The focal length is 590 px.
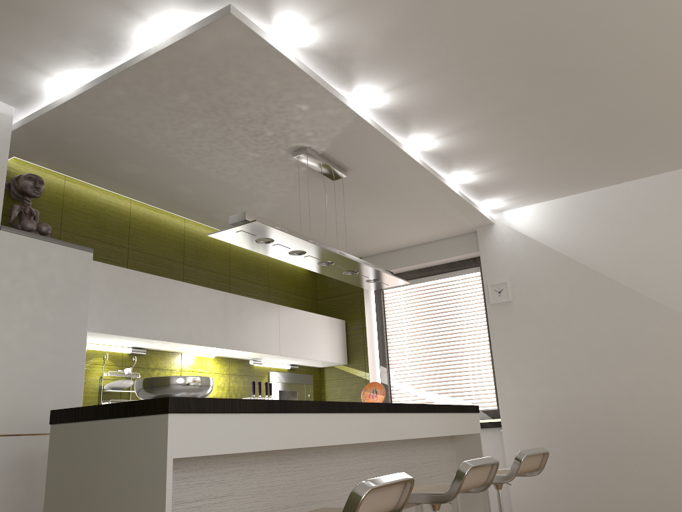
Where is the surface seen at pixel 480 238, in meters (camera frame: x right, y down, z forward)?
(1.22, -0.15, 5.18)

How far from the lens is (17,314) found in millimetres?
2960

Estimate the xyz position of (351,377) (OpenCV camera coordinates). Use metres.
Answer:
(0.10, 1.17, 5.70)

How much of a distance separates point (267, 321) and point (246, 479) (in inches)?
94.5

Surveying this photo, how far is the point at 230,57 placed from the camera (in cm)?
271

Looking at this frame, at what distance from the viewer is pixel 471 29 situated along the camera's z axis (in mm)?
2746

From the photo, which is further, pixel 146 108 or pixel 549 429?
pixel 549 429

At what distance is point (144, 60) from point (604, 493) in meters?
4.11

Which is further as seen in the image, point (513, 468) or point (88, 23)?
point (513, 468)

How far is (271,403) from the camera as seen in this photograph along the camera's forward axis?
239cm

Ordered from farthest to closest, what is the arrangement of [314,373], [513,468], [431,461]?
[314,373]
[431,461]
[513,468]

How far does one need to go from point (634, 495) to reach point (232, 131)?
367 centimetres

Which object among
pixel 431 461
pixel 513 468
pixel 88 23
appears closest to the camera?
pixel 88 23

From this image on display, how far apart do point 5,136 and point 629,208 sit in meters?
4.26

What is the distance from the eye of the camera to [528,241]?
4946 mm

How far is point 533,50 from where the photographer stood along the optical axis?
2.93m

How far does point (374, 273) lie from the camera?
12.8 ft

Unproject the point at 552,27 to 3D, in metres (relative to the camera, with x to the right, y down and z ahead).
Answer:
(0.99, -1.07, 2.76)

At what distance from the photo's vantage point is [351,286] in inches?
234

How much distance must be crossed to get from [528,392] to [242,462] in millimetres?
2915

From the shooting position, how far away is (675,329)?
423cm

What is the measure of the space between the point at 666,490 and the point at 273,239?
10.5 feet

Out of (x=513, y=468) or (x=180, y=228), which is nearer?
(x=513, y=468)
